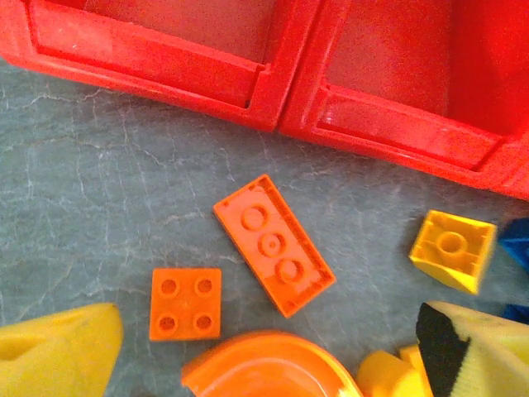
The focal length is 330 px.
1. fingers to the orange brick located at (x=256, y=217) how far
(in centimetres)
7.4 cm
2. the orange plastic arch relative to the jaws, all three axes please
(in centimetres)
Right by 0.1 cm, down by 6.0 cm, forward by 3.1 cm
